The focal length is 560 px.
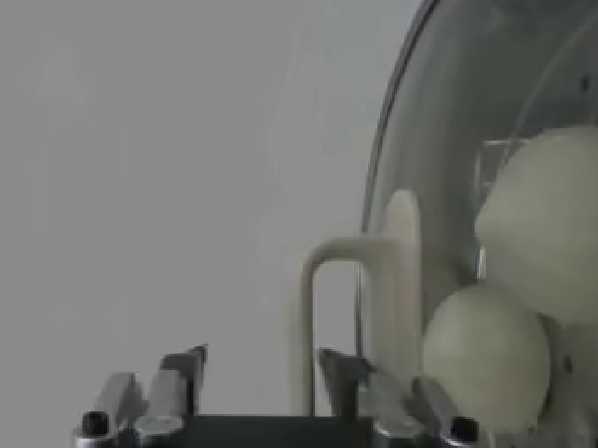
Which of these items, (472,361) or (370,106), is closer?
(472,361)

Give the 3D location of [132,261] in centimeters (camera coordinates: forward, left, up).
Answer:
(49.4, 15.1, -3.4)

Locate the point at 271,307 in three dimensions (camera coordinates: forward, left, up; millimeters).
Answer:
(513, 26, -76)

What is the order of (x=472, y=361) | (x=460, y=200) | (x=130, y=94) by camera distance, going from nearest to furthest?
(x=472, y=361) < (x=460, y=200) < (x=130, y=94)

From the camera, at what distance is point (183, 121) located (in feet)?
1.599

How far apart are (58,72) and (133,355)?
0.844 feet

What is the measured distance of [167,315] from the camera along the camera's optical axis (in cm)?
50.1

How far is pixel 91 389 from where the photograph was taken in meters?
0.489

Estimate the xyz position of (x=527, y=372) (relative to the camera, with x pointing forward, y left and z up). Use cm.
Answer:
(24.7, -9.6, -6.3)

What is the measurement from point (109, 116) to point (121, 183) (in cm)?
5.8

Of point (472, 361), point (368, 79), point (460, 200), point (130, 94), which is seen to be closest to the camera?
point (472, 361)

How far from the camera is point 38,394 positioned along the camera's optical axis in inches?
18.98

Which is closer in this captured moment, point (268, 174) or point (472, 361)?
point (472, 361)

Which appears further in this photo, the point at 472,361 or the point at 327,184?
the point at 327,184

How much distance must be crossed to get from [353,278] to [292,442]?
37.6 centimetres

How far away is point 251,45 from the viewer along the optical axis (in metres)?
0.495

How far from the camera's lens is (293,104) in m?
0.504

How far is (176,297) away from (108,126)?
163 mm

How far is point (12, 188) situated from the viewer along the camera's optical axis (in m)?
0.460

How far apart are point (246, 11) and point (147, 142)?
145mm

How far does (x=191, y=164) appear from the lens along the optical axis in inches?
19.50

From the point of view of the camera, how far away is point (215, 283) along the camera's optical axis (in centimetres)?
50.8

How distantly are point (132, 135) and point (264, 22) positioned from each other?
0.154 m
